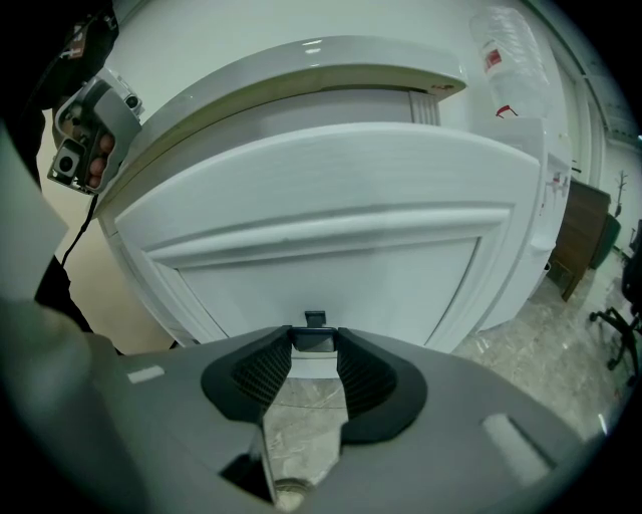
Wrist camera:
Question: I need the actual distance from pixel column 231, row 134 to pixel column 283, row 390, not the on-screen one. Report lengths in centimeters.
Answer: 73.6 centimeters

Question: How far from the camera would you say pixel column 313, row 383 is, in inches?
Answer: 18.2 inches

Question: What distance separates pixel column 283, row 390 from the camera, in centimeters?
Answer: 44.7 centimeters

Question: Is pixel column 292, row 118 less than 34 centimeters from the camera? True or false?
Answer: true

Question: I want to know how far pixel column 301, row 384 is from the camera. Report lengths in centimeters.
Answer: 46.1 centimeters

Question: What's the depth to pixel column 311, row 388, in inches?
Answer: 17.7 inches

